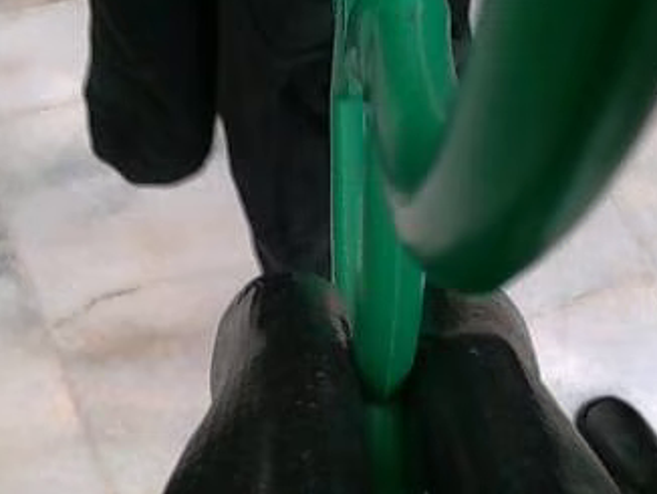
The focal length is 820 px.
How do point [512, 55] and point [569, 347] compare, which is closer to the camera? point [512, 55]
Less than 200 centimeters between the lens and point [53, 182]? yes
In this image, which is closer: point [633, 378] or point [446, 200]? point [446, 200]
